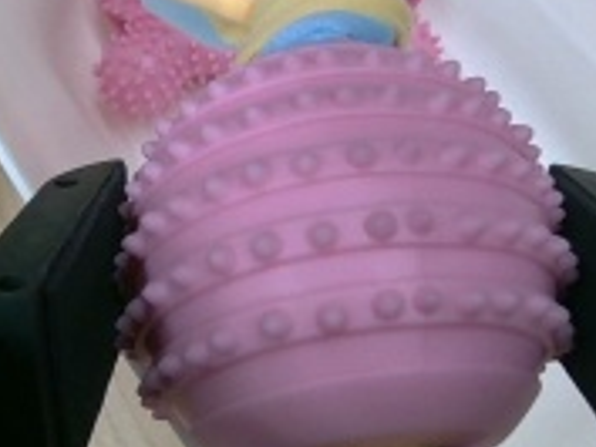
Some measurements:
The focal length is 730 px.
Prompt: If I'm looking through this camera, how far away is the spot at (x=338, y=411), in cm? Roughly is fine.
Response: 7 centimeters

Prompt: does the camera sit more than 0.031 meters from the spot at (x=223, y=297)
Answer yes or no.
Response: yes

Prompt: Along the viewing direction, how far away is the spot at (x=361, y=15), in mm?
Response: 101 millimeters

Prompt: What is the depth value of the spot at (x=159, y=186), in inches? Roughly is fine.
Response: 3 inches

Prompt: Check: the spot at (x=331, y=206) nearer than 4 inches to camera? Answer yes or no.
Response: yes

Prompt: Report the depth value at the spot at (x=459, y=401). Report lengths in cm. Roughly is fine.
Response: 7 centimeters

